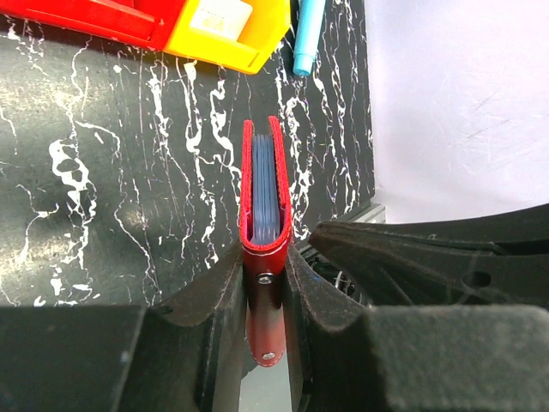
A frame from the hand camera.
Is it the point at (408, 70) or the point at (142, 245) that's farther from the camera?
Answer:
The point at (408, 70), it's more distant.
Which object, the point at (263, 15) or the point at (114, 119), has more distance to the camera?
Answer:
The point at (263, 15) is further.
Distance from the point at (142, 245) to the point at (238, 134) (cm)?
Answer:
Around 17.5 cm.
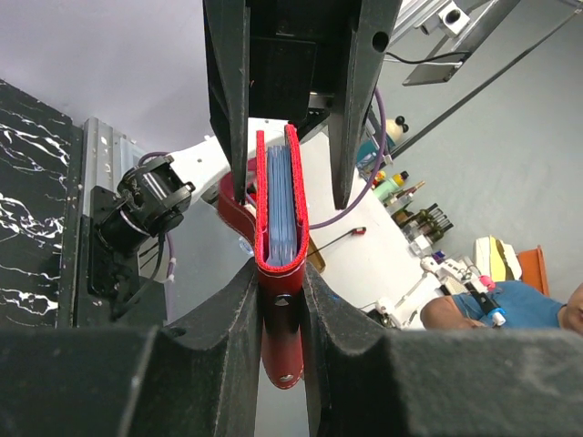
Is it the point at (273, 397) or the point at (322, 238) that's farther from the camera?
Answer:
The point at (322, 238), it's more distant.
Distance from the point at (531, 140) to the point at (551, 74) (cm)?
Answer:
Around 55.0 cm.
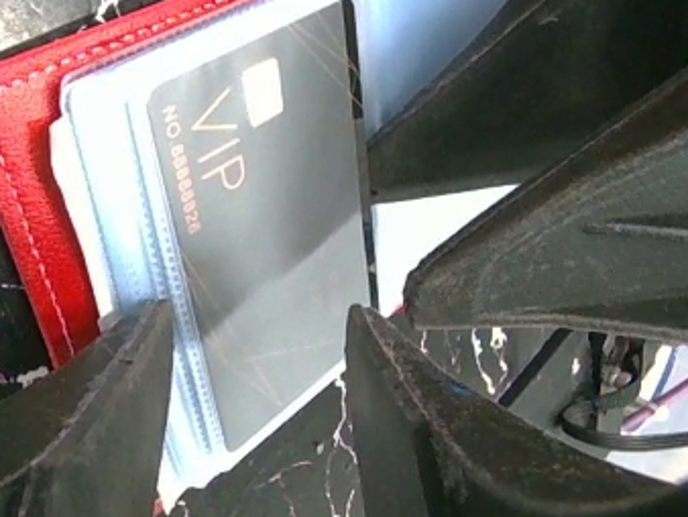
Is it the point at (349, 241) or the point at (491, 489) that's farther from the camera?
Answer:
The point at (349, 241), it's more distant.
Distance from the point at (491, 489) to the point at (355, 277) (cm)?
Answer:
Around 12.5 cm.
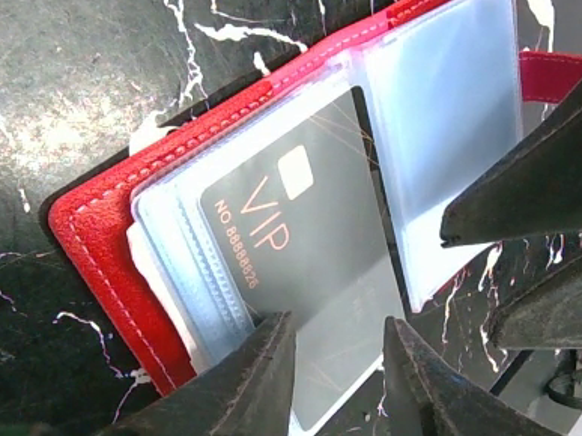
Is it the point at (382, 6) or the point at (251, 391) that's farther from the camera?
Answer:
The point at (382, 6), it's more distant.
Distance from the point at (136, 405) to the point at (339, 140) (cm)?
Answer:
Around 8.2 cm.
